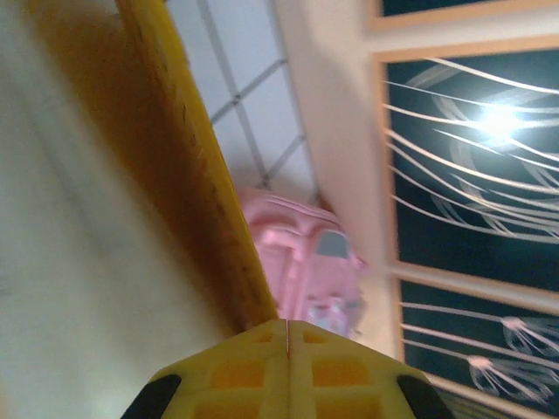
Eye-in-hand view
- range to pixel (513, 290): 46.5cm
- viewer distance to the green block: Not visible
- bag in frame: Yep
